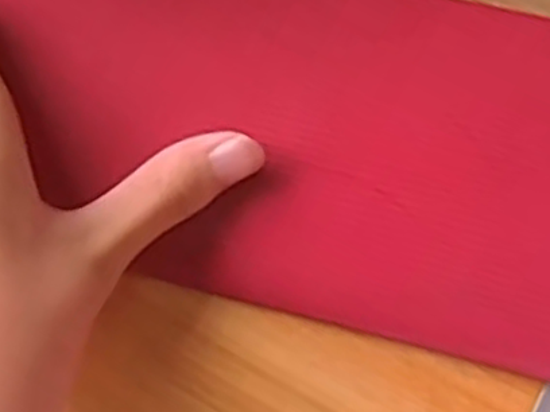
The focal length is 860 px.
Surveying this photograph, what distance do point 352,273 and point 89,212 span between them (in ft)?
0.219

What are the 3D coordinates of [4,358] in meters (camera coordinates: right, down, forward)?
(-0.048, 0.027, 0.152)

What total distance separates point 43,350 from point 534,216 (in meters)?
0.120

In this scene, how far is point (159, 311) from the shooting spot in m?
0.216

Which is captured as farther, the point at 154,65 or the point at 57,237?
the point at 154,65

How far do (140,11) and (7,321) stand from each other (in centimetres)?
9.1

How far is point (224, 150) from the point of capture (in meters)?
0.206

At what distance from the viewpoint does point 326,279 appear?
218 millimetres

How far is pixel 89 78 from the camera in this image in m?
0.211

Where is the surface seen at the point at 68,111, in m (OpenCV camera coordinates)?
(-0.052, -0.024, 0.211)

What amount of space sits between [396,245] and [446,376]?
1.34 inches

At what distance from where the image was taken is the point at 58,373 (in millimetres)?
162

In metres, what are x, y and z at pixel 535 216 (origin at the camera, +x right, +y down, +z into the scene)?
(0.061, 0.002, 0.214)

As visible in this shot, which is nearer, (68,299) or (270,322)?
(68,299)

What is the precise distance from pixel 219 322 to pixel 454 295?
5.8 centimetres

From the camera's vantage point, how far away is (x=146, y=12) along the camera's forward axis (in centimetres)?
21.2

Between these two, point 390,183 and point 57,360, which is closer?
point 57,360

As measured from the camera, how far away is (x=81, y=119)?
21.0 cm

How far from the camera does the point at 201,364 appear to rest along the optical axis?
0.703 ft

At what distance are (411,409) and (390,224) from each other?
0.147 feet

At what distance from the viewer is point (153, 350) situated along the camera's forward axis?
214 mm
